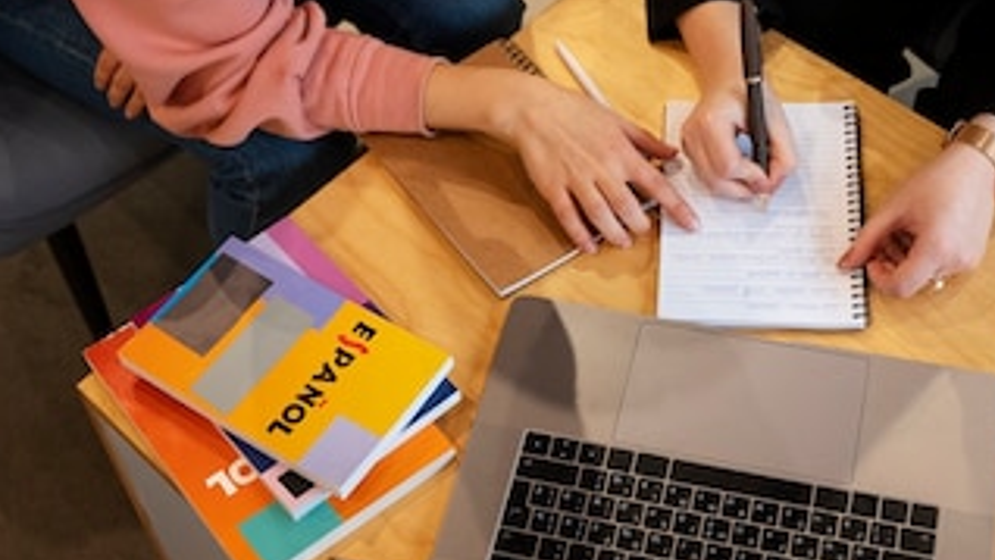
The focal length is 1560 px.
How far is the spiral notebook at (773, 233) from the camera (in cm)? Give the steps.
Endpoints: (786, 102), (784, 329)
True span: about 17.2 cm
Apparent span = sqrt((786 - 784)^2 + (329 - 102)^2) = 227 px
Depth = focal length * true span / apparent span = 1560 * 17.2 / 227 = 118.2 cm
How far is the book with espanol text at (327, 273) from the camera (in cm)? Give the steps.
Endpoints: (252, 241), (432, 424)
True span: about 18.4 cm
Apparent span = sqrt((432 - 252)^2 + (424 - 241)^2) = 257 px
Depth = focal length * true span / apparent span = 1560 * 18.4 / 257 = 111.7 cm
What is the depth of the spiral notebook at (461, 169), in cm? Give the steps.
Endpoints: (380, 138), (508, 298)
True span: about 16.4 cm
Apparent span = sqrt((508 - 380)^2 + (298 - 138)^2) = 205 px
Depth = focal length * true span / apparent span = 1560 * 16.4 / 205 = 124.8 cm
